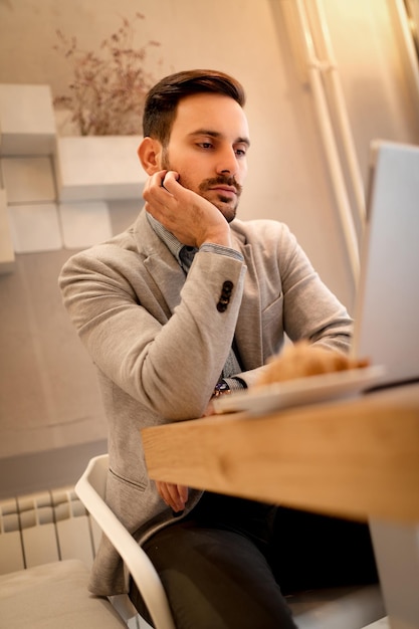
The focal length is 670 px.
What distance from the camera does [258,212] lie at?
8.27 feet

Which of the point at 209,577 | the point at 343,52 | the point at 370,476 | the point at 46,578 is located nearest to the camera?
the point at 370,476

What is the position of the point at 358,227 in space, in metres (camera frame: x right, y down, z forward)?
(0.59, -0.34, 2.63)

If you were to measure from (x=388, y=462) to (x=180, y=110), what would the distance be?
3.99 ft

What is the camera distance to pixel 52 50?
2.30 metres

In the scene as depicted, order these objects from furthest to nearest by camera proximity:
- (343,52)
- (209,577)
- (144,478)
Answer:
1. (343,52)
2. (144,478)
3. (209,577)

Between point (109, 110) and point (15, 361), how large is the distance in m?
0.91

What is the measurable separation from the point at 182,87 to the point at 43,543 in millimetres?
1292

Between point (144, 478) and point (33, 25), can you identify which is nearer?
point (144, 478)

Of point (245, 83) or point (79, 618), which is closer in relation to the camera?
point (79, 618)

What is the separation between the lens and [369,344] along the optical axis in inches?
28.0

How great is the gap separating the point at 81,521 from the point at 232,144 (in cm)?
116

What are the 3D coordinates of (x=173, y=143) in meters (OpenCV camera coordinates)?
(-0.08, -0.40, 1.55)

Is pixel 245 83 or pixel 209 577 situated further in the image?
pixel 245 83

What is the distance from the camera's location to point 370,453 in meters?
0.50

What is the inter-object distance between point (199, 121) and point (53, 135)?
80 cm

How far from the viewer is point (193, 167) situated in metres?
1.49

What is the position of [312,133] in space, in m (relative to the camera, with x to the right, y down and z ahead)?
(0.41, -0.72, 2.64)

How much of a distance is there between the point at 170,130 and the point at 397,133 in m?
1.51

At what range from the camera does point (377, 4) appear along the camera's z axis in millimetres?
2818

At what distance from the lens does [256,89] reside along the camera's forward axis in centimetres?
258

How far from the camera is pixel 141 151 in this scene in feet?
5.41

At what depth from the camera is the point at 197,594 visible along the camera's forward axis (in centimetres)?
96
